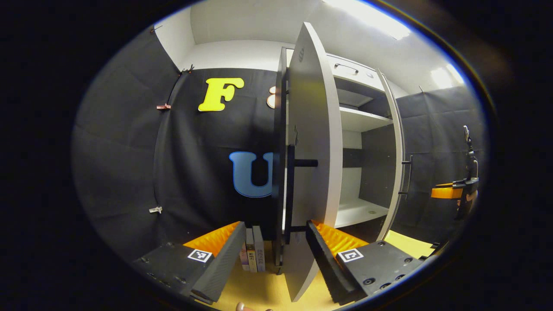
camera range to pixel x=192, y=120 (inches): 27.3
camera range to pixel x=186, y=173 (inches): 26.5
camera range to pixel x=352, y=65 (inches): 16.3
